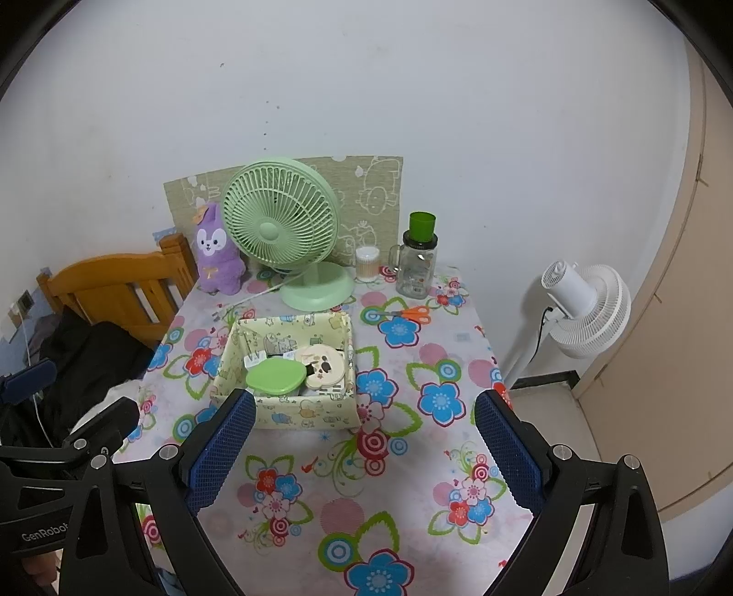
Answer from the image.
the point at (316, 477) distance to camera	341 mm
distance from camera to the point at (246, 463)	349 mm
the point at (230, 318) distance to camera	579 mm
